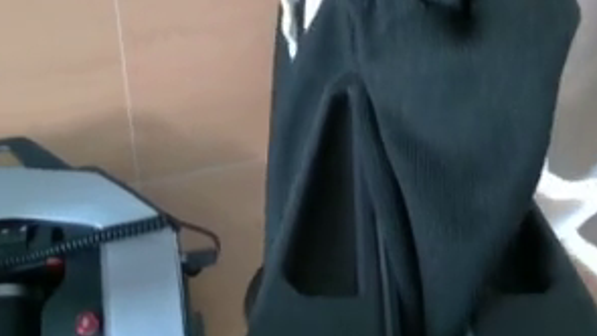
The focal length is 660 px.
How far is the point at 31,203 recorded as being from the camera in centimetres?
95.1

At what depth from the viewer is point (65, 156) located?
1.250 m

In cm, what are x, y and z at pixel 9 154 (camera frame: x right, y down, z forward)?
(-43.2, -2.2, 100.7)

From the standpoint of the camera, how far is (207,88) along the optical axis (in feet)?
4.265

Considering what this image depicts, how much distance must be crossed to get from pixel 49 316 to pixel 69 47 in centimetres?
62.8

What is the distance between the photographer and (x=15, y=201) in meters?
0.950

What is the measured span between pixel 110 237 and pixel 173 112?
0.407m

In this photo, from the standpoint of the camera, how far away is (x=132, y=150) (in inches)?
49.40

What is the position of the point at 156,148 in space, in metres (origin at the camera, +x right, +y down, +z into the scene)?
(-0.266, -0.038, 1.257)

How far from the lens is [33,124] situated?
1270mm

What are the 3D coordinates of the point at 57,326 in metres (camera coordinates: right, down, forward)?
(-0.314, 0.207, 0.894)

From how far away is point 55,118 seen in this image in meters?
1.277

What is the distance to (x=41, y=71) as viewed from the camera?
1311 millimetres

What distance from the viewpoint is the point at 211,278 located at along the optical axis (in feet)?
3.860
